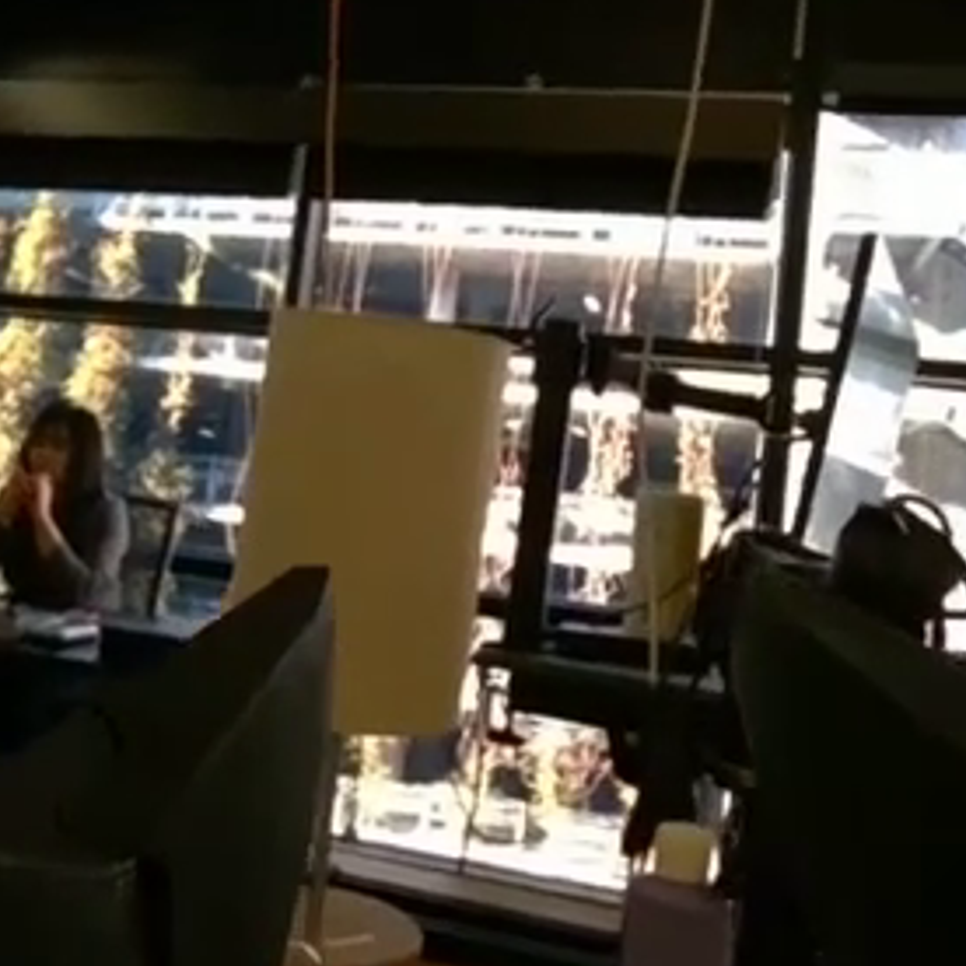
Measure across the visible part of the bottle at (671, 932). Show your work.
Physical size ~ 4.8 cm
Endpoints: (625, 928), (730, 937)
Size in pixels = sqrt((730 - 625)**2 + (937 - 928)**2) = 105 px
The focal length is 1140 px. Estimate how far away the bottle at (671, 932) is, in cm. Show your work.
Distance = focal length * physical size / size in pixels = 1140 * 4.8 / 105 = 52.1 cm
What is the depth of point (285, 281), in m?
3.670
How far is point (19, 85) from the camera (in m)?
3.772
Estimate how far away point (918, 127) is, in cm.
330.4
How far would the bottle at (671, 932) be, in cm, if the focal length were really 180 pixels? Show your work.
Distance = focal length * physical size / size in pixels = 180 * 4.8 / 105 = 8.2 cm
